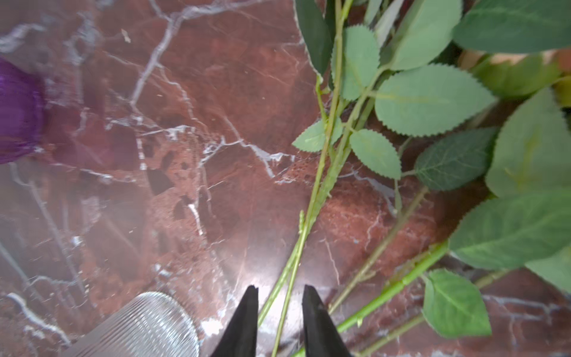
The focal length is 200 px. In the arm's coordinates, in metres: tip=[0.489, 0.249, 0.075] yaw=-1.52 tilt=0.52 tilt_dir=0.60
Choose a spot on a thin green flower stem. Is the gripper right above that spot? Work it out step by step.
Thin green flower stem: pixel (492, 277)
Where the gripper would land: (294, 258)
Error right in the picture ≈ 0.116 m
Error up in the picture ≈ -0.004 m
Picture right, in the arm's axes = (cos(yaw), sin(yaw)) = (cos(-1.52), sin(-1.52)) = (0.051, -0.999)
Picture up, in the arm's axes = (-sin(yaw), cos(yaw)) = (0.999, 0.051)
Move = error right × picture right + error up × picture up = 0.116 × (0.051, -0.999) + (-0.004) × (0.999, 0.051) = (0.002, -0.116) m
Goal = tip + move = (0.489, 0.249) + (0.002, -0.116) = (0.491, 0.133) m
Length of the move = √(0.002² + (-0.116)²) = 0.116 m
Lined up (within 0.02 m)? 0.116 ≥ 0.02, so no
